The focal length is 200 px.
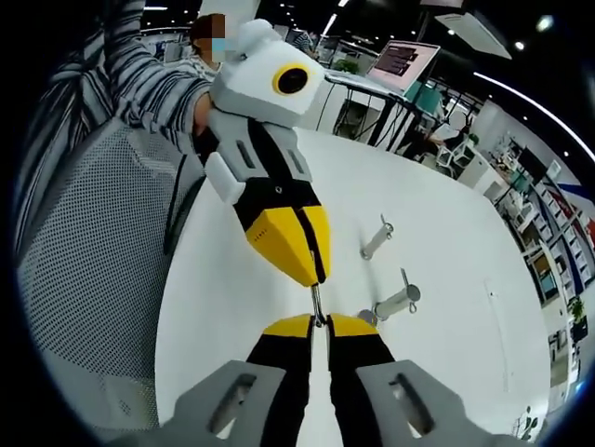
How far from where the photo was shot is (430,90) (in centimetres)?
109.5

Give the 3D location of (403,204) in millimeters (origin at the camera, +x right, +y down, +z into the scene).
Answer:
(197, -49, 373)

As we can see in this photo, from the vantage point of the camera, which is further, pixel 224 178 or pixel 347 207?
pixel 347 207

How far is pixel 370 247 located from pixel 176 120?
10.65 inches

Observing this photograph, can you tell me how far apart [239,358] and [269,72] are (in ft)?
0.76

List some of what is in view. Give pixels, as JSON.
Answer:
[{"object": "cotter pin", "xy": [318, 303]}]

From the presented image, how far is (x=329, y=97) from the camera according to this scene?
5.142ft

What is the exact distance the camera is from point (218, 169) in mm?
99

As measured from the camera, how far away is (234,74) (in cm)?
9.1

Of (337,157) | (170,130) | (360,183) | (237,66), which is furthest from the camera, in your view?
(337,157)

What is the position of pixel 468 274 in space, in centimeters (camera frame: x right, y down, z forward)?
(32.5, 9.5, 29.6)

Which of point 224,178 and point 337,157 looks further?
point 337,157

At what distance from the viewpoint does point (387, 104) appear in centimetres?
62.2

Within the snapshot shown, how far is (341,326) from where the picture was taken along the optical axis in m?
0.10

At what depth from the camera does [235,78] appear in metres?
0.09

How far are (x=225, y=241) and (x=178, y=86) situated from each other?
0.19m

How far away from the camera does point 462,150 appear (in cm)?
236.3

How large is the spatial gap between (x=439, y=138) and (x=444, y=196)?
197.4 cm
